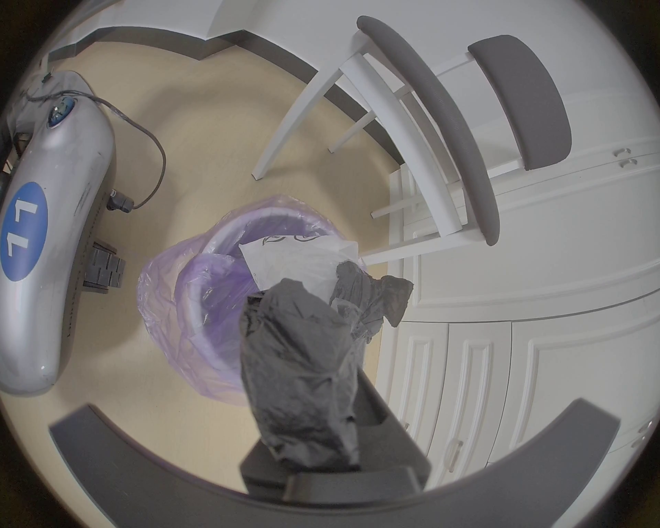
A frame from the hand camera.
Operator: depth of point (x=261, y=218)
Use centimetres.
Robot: About 19.5 cm
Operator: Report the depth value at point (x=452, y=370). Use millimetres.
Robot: About 403 mm
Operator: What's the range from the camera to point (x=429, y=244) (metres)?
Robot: About 0.285 m
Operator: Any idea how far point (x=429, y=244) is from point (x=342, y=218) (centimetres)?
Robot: About 38.4 cm
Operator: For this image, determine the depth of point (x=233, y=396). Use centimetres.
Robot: About 14.3 cm
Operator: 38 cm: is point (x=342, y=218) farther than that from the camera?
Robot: Yep
